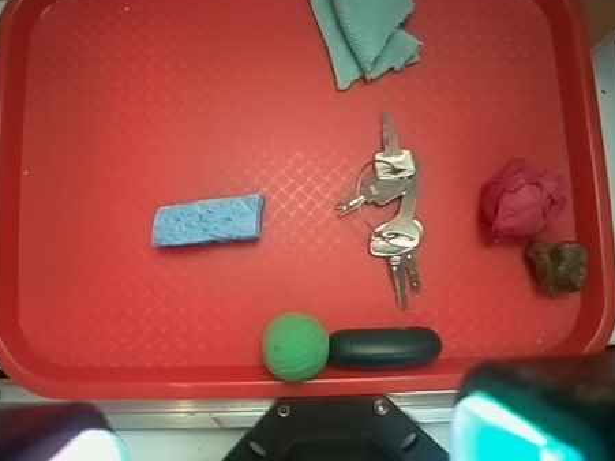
Input: which is nearer, the spot at column 306, row 453 or the spot at column 353, row 306
Output: The spot at column 306, row 453, I think.
Input: Measure how far the spot at column 473, row 217 and the spot at column 102, row 278 are from each other. Report lengths in centimetres.
Output: roughly 24.6 centimeters
Input: camera to the spot at column 383, row 409 longer than camera to the spot at column 473, row 217?
Output: No.
Input: Can you tell if the spot at column 102, row 278 is more than 46 centimeters away from the camera?
Output: No.
Input: need distance the spot at column 307, row 409 to the spot at column 353, row 306
Report lengths in centimetres.
Output: It comes to 7.1 centimeters.
Input: Report the depth value at the spot at column 307, row 409. Report lengths in centimetres.
Output: Approximately 26.1 centimeters.
Input: What's the distance to the spot at column 407, row 321 from the camera position? Report lengths in centimetres.
Output: Around 28.7 centimeters.
